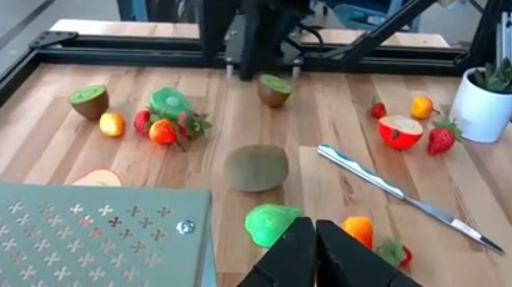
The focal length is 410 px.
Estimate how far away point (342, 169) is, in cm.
48.8
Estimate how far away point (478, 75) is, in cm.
53.0
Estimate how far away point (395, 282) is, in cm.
7.0
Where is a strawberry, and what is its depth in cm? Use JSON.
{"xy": [443, 134], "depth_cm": 51.0}
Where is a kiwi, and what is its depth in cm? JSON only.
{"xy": [89, 100], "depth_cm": 51.8}
